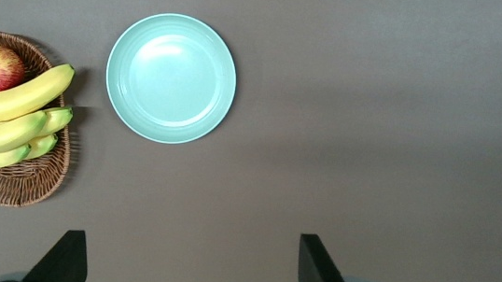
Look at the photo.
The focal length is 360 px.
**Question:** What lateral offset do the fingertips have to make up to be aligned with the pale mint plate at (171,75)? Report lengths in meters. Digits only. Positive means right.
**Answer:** -0.062

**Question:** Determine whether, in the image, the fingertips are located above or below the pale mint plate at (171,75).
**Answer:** Below.

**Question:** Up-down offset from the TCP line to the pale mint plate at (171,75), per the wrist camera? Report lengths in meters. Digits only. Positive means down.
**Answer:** -0.092

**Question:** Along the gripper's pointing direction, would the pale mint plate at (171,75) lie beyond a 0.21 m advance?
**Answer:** Yes.

